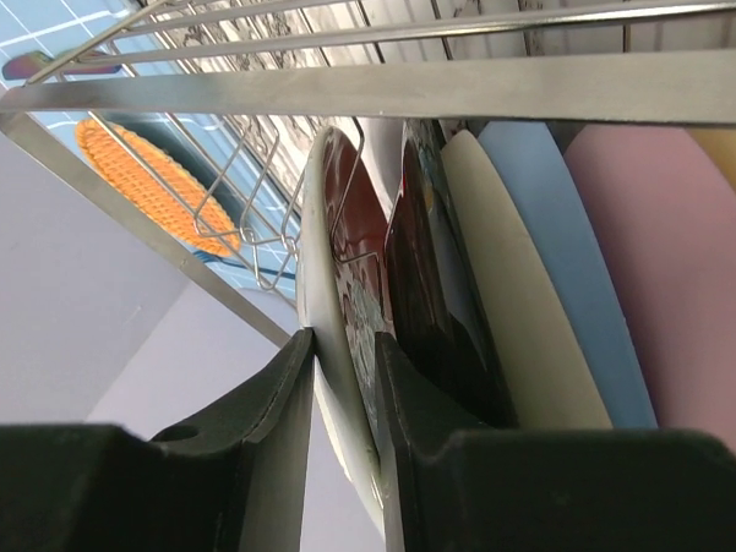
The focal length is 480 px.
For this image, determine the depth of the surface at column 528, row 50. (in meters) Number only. 0.18
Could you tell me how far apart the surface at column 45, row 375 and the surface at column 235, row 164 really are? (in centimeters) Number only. 43
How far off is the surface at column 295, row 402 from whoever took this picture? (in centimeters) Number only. 10
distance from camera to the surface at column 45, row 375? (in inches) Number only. 23
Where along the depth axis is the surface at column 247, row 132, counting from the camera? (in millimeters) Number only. 335
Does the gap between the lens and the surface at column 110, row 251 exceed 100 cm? no
